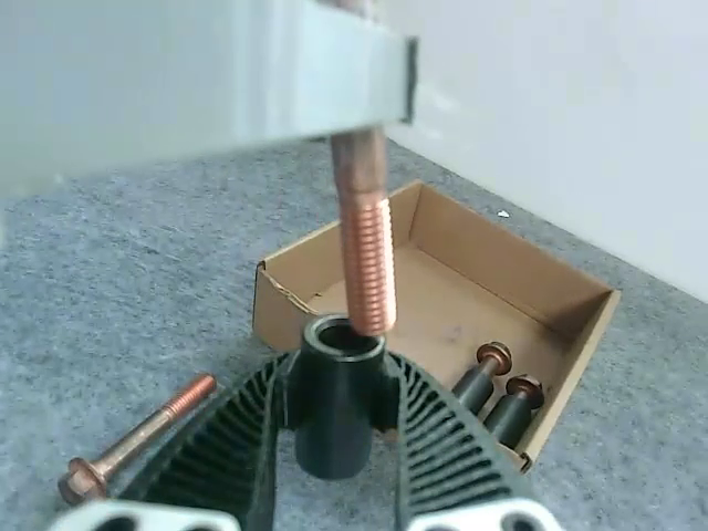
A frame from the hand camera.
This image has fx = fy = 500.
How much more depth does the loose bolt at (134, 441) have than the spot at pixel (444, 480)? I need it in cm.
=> approx. 13 centimetres
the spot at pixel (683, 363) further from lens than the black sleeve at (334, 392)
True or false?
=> true
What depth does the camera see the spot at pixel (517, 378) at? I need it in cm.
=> approx. 27 centimetres
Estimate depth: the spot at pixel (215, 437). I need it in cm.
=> approx. 9 centimetres
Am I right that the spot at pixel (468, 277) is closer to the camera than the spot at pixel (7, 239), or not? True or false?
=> false
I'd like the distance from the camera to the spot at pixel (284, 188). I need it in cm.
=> approx. 41 centimetres
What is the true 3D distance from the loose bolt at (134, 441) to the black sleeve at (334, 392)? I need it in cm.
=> approx. 14 centimetres
